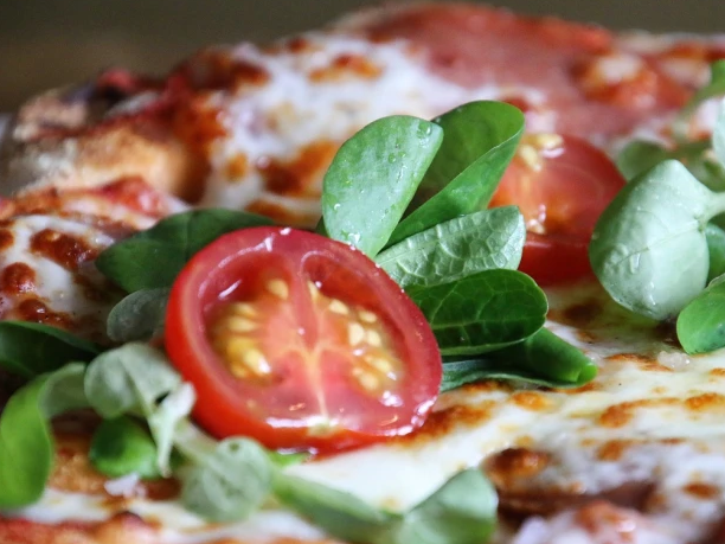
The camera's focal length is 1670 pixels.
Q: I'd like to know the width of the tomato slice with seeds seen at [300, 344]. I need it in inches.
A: 1.2
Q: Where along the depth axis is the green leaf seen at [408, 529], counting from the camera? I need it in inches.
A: 6.6
